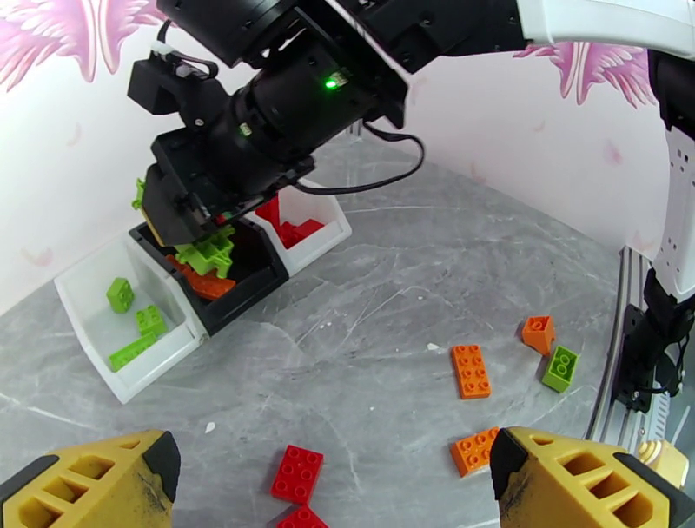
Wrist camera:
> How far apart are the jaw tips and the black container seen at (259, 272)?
My estimate: 336 millimetres.
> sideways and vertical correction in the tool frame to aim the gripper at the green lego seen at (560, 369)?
In gripper coordinates, pointing the fingers straight at the green lego seen at (560, 369) calls for a shift of 252 millimetres to the right and 168 millimetres down.
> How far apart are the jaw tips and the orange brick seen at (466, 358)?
My estimate: 309 millimetres.
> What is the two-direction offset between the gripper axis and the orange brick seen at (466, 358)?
The in-plane displacement from the gripper axis to the orange brick seen at (466, 358) amounts to 137 millimetres to the right and 162 millimetres down.
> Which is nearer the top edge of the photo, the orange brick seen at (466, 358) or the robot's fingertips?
The orange brick seen at (466, 358) is nearer the top of the photo than the robot's fingertips.
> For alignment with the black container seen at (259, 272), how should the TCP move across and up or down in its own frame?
Move 90 millimetres to the left and 101 millimetres down.
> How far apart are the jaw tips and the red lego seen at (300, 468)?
My estimate: 214 millimetres.
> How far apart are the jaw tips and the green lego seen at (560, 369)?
My estimate: 361 millimetres.
